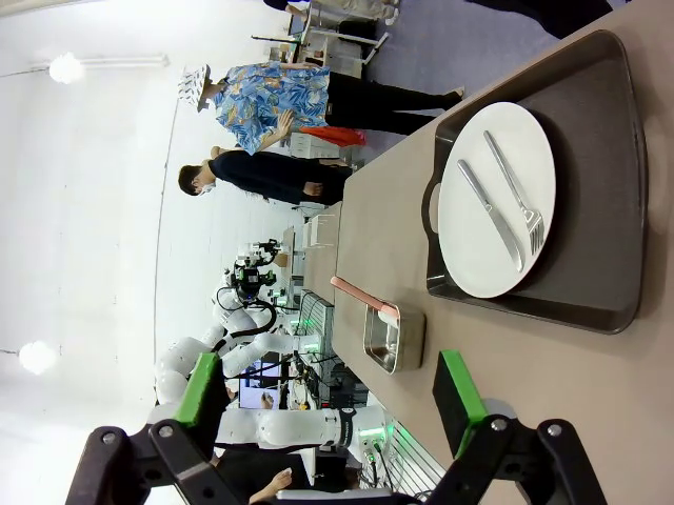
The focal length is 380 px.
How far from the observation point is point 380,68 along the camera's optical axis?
3463mm

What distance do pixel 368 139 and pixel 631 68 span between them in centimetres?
360.9

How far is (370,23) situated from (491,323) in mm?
4078

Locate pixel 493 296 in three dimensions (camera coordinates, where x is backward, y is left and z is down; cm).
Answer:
(-44.6, -19.1, 4.6)

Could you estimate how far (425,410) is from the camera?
62.2 cm

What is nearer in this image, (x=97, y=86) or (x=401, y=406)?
(x=401, y=406)

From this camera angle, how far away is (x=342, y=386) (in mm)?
2486

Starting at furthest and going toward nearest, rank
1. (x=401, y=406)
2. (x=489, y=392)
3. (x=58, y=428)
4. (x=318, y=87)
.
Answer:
(x=58, y=428)
(x=318, y=87)
(x=401, y=406)
(x=489, y=392)

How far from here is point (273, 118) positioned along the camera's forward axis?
77.13 inches

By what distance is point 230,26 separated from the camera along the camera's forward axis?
12.215 feet

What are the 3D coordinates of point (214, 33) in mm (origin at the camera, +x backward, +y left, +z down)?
(-3717, 1438, -2616)

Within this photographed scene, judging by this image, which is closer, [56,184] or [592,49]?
[592,49]

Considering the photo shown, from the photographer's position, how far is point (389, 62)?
3.241m

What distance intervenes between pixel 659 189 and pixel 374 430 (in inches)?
41.05

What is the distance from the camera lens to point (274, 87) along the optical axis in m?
1.873

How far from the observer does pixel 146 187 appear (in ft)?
12.352

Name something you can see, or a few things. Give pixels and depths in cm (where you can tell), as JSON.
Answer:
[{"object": "plate", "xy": [495, 216], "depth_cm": 46.2}, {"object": "pan", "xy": [393, 339]}]

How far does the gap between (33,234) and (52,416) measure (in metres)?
2.228
